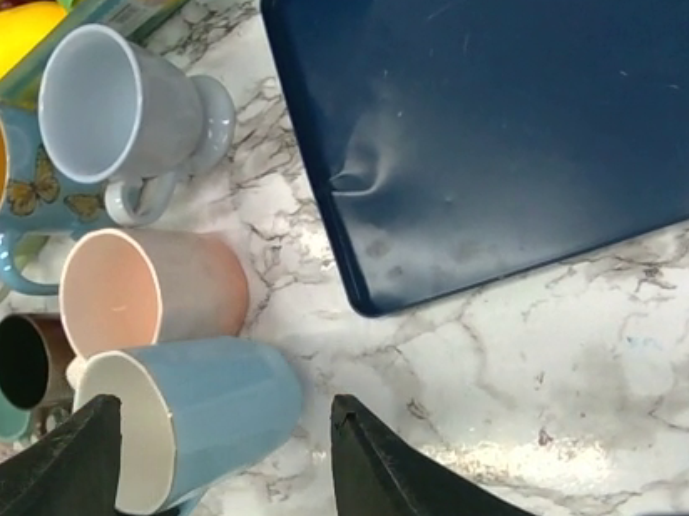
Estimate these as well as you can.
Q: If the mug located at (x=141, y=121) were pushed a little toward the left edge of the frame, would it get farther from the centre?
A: yes
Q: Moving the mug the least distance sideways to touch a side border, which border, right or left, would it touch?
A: left
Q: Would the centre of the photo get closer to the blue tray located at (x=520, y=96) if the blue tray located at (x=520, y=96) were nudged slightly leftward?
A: yes
